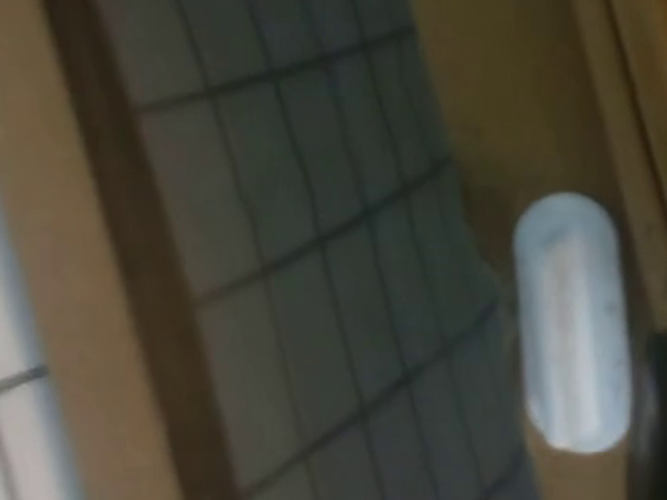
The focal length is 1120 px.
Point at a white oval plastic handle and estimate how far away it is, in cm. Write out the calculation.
Position in the image: (564, 239)
Opposite edges: (563, 193), (582, 453)
Span in pixels = sqrt((582 - 563)**2 + (453 - 193)**2) = 261 px
Actual span ~ 4.0 cm
Depth = focal length * actual span / span in pixels = 1120 * 4.0 / 261 = 17.2 cm
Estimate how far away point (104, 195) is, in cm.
22.7
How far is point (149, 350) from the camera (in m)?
0.229
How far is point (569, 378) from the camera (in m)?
0.172
